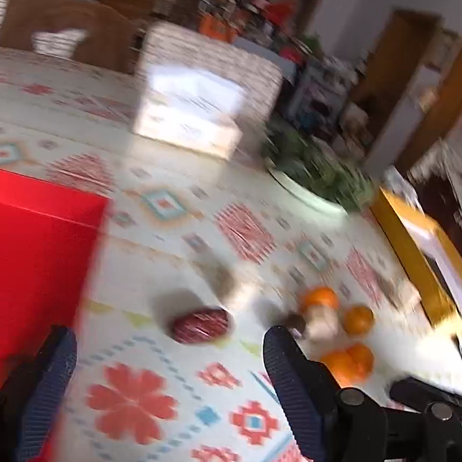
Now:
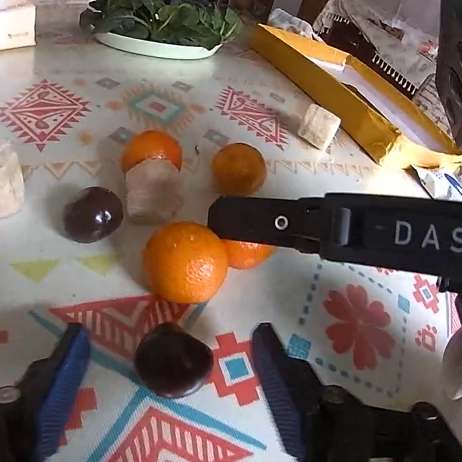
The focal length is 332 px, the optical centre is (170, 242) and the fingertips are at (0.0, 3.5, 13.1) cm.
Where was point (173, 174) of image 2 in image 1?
[334, 319]
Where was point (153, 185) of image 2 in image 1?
[324, 323]
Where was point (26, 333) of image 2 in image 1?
[250, 384]
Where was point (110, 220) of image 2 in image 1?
[300, 336]
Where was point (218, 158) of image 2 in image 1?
[351, 312]
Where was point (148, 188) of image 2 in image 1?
[322, 324]
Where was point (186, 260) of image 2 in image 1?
[337, 375]
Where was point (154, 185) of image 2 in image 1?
[325, 323]
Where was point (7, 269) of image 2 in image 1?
[238, 344]
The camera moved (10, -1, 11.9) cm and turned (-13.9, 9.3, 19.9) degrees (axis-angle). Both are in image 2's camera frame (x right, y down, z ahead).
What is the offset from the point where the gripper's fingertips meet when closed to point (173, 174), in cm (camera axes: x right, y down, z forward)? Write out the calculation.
Match in image 1: (334, 319)
Lens distortion: too large to triangulate
Depth by eye ≈ 16.2 cm
Right of the camera = (x − centre x) × depth / focal length = (173 − 170) × 16.2 / 332 = 0.1 cm
Down from the camera = (y − centre y) × depth / focal length = (174 − 242) × 16.2 / 332 = -3.3 cm
Offset = (right, down, depth) − fingertips = (0.1, -3.3, 16.2) − (0.0, 3.5, 13.1) = (0.1, -6.8, 3.1) cm
If I closed now, would that point be between the fingertips? no
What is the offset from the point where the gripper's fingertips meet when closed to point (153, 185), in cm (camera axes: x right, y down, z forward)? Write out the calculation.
Match in image 1: (324, 323)
Lens distortion: too large to triangulate
Depth by eye ≈ 15.6 cm
Right of the camera = (x − centre x) × depth / focal length = (153 − 170) × 15.6 / 332 = -0.8 cm
Down from the camera = (y − centre y) × depth / focal length = (185 − 242) × 15.6 / 332 = -2.7 cm
Offset = (right, down, depth) − fingertips = (-0.8, -2.7, 15.6) − (0.0, 3.5, 13.1) = (-0.8, -6.2, 2.5) cm
If I closed now, would that point be between the fingertips? no
